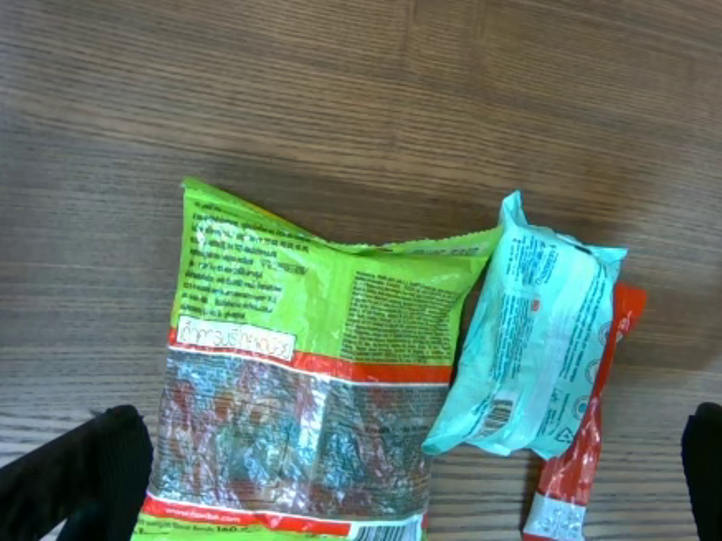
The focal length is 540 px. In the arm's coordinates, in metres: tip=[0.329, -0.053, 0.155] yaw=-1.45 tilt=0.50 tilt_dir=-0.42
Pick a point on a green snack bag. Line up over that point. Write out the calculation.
Green snack bag: at (313, 335)
Where the gripper would land: (331, 312)
Offset right in the picture ~ -0.007 m
Offset up in the picture ~ -0.010 m
Picture right, in the arm's axes = (cos(yaw), sin(yaw)) = (cos(-1.45), sin(-1.45)) = (0.121, -0.993)
Picture up, in the arm's axes = (-sin(yaw), cos(yaw)) = (0.993, 0.121)
Move = offset right * picture right + offset up * picture up = -0.007 * (0.121, -0.993) + (-0.010) * (0.993, 0.121) = (-0.011, 0.006) m
Goal = tip + move = (0.329, -0.053) + (-0.011, 0.006) = (0.318, -0.047) m
Distance to move = sqrt((-0.011)**2 + 0.006**2) = 0.013 m
Lined up before the move (within 0.02 m)? 0.013 < 0.02, so yes
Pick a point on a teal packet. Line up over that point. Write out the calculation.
Teal packet: at (534, 348)
Where the gripper would land: (331, 312)
Offset right in the picture ~ 0.093 m
Offset up in the picture ~ -0.019 m
Picture right, in the arm's axes = (cos(yaw), sin(yaw)) = (cos(-1.45), sin(-1.45)) = (0.121, -0.993)
Picture up, in the arm's axes = (-sin(yaw), cos(yaw)) = (0.993, 0.121)
Move = offset right * picture right + offset up * picture up = 0.093 * (0.121, -0.993) + (-0.019) * (0.993, 0.121) = (-0.008, -0.095) m
Goal = tip + move = (0.329, -0.053) + (-0.008, -0.095) = (0.321, -0.148) m
Distance to move = sqrt((-0.008)**2 + (-0.095)**2) = 0.095 m
Lined up before the move (within 0.02 m)? 0.095 >= 0.02, so no
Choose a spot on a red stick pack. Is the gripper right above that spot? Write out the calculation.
Red stick pack: at (567, 480)
Where the gripper would land: (331, 312)
Offset right in the picture ~ 0.126 m
Offset up in the picture ~ -0.097 m
Picture right, in the arm's axes = (cos(yaw), sin(yaw)) = (cos(-1.45), sin(-1.45)) = (0.121, -0.993)
Picture up, in the arm's axes = (-sin(yaw), cos(yaw)) = (0.993, 0.121)
Move = offset right * picture right + offset up * picture up = 0.126 * (0.121, -0.993) + (-0.097) * (0.993, 0.121) = (-0.081, -0.137) m
Goal = tip + move = (0.329, -0.053) + (-0.081, -0.137) = (0.248, -0.190) m
Distance to move = sqrt((-0.081)**2 + (-0.137)**2) = 0.159 m
Lined up (within 0.02 m)? 0.159 >= 0.02, so no
